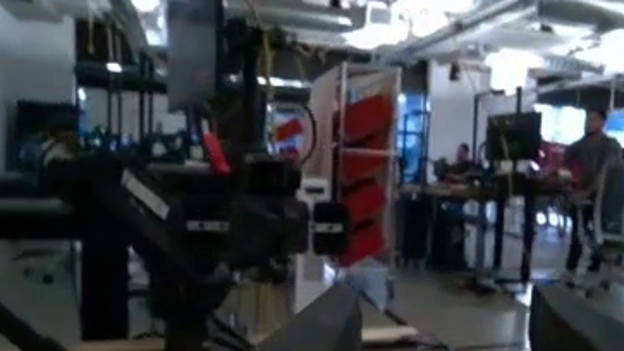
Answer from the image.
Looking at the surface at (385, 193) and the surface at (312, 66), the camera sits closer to the surface at (385, 193).
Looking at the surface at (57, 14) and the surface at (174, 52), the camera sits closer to the surface at (174, 52).
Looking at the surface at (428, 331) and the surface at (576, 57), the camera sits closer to the surface at (428, 331).
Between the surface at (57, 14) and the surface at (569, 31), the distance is 5.08 m.
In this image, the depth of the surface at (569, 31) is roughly 5.71 m.
